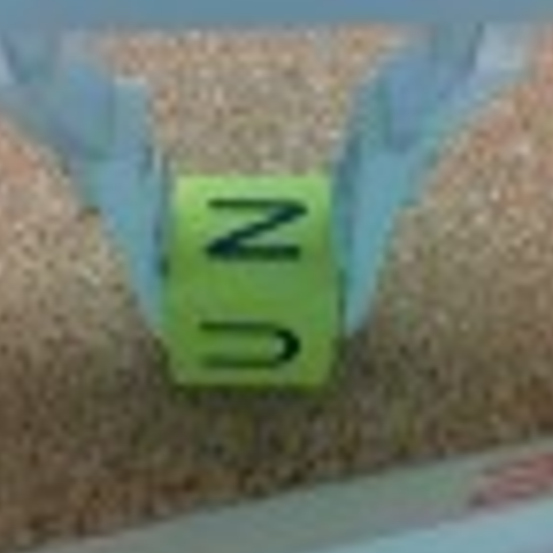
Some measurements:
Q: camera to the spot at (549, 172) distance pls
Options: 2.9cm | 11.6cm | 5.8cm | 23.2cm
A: 23.2cm
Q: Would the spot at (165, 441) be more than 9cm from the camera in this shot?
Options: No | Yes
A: Yes
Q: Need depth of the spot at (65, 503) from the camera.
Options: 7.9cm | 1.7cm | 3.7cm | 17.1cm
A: 17.1cm
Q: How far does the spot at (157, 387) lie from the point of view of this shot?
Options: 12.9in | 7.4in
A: 7.4in
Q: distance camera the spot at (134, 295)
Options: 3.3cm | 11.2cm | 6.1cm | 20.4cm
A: 20.4cm
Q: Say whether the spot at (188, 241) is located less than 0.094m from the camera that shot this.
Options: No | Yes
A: No
